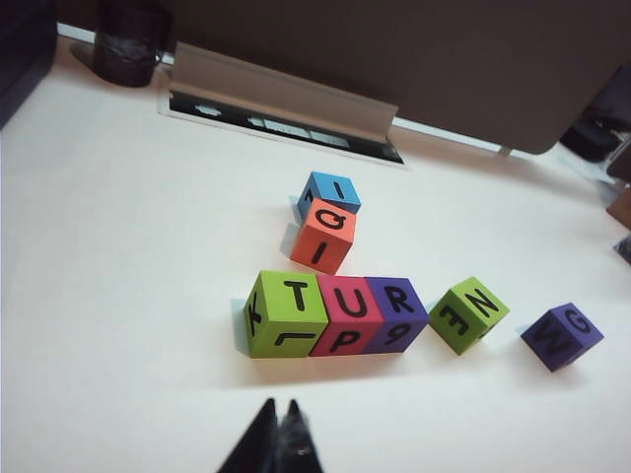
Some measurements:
How much do the fingers need to go left or right to get in line with the red block near (356,319)?
a. 3.4cm to the left
b. 3.4cm to the right
b
Could you work out how far sideways the hand has to go to line up with the purple end block near (404,312)?
a. 7.8cm to the left
b. 7.8cm to the right
b
would 9cm of forward travel leave the gripper short of the red block near (356,319)
a. Yes
b. No
a
What's the depth of the orange block near (325,238) in this frame?
a. 73.7cm
b. 44.4cm
c. 26.7cm
d. 16.1cm
b
What is the fingertip distance to the blue block near (336,189)?
a. 42.0cm
b. 29.3cm
a
